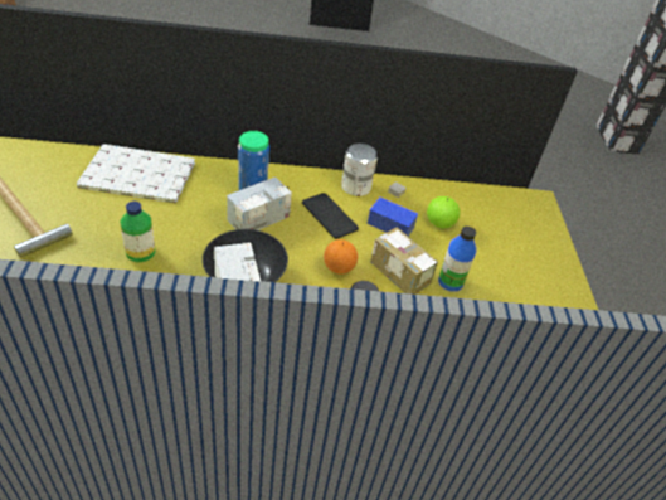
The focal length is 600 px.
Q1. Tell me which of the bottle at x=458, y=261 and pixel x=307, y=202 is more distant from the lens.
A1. Pixel x=307, y=202.

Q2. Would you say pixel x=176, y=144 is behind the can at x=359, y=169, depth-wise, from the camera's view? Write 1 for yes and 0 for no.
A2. 1

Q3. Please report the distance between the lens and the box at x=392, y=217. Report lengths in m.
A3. 1.37 m.

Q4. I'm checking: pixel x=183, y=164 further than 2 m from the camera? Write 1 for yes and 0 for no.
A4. 0

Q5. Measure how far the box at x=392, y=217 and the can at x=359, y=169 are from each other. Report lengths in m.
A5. 0.14 m.

